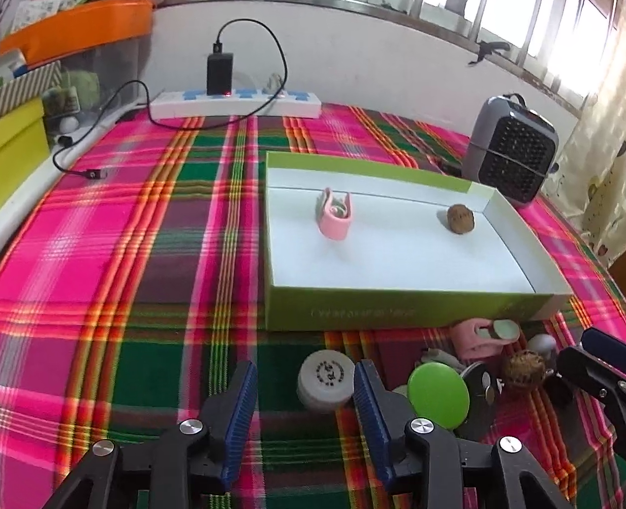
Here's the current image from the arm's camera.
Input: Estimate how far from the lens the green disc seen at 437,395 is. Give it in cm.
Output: 11 cm
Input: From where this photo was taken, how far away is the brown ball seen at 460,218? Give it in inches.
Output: 10 in
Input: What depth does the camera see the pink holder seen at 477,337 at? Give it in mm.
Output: 151 mm
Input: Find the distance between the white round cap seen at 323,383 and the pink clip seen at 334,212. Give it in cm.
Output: 13 cm
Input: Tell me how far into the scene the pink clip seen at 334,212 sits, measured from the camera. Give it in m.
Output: 0.22 m
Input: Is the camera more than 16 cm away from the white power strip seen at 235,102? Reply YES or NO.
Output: YES
